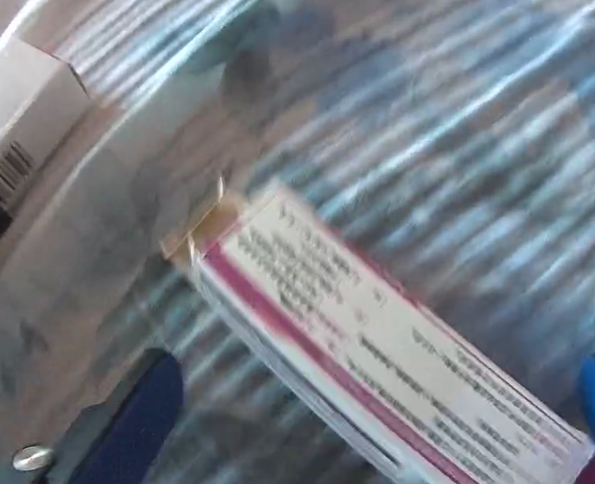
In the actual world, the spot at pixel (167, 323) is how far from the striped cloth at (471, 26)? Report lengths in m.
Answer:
0.132 m
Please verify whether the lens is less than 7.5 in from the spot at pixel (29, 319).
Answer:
yep
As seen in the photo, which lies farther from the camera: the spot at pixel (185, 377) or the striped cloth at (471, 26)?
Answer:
the striped cloth at (471, 26)
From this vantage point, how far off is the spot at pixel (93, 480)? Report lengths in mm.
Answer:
73 mm
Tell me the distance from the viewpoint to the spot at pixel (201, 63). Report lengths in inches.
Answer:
6.1 in
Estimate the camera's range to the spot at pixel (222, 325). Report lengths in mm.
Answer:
125 mm
